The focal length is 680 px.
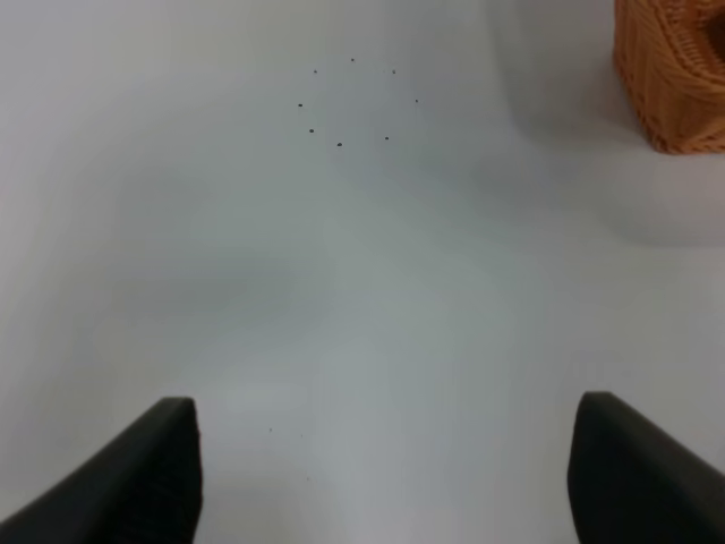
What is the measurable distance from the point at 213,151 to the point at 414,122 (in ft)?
0.461

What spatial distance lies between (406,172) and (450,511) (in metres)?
0.221

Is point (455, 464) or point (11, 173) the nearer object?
point (455, 464)

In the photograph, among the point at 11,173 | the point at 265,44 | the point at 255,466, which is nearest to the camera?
the point at 255,466

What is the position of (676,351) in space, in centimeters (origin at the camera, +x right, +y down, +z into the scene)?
(17.5, 4.3, 39.4)

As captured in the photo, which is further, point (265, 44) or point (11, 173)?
point (265, 44)

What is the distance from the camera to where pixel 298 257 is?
0.424 meters

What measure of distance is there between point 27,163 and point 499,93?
0.329m

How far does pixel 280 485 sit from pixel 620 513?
26.8cm

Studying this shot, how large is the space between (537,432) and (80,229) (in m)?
0.299

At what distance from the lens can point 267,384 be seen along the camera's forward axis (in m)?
0.378

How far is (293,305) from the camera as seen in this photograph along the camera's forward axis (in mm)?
406

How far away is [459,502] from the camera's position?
347 millimetres

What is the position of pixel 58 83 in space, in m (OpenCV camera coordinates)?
(-0.224, -0.139, 0.500)

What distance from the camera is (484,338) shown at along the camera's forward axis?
39.6cm

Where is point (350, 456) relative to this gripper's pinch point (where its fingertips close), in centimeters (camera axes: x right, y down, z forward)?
(-1.3, 6.3, 23.4)

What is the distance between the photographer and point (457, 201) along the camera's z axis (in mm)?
449

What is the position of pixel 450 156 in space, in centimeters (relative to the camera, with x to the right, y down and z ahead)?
(5.6, -8.2, 47.0)

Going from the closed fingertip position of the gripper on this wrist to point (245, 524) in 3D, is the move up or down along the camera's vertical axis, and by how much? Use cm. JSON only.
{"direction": "down", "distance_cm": 9.1}

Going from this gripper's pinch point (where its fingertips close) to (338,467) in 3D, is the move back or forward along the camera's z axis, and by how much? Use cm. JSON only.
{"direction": "forward", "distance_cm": 23.1}

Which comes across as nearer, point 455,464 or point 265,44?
point 455,464

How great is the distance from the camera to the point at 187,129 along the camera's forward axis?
1.569 ft

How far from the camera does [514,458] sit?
35.9cm

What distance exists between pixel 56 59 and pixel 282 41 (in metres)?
0.167

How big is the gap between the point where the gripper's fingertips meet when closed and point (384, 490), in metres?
0.238

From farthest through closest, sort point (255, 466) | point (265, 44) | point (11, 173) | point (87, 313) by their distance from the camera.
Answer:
point (265, 44), point (11, 173), point (87, 313), point (255, 466)

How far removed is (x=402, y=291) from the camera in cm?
41.2
